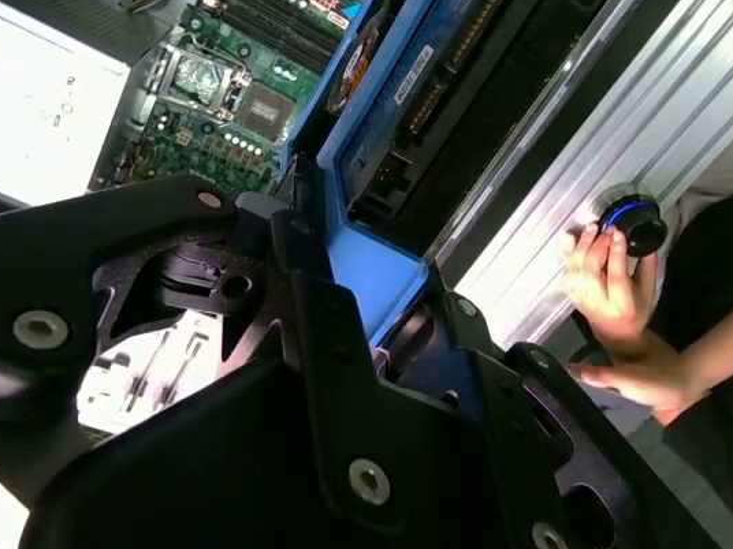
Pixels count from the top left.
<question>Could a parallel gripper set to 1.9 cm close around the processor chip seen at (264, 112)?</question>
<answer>No.</answer>
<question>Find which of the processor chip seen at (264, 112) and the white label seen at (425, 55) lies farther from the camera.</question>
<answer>The processor chip lies farther out.</answer>
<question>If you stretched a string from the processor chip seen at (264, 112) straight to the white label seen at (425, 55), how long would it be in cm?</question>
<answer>~36.0 cm</answer>
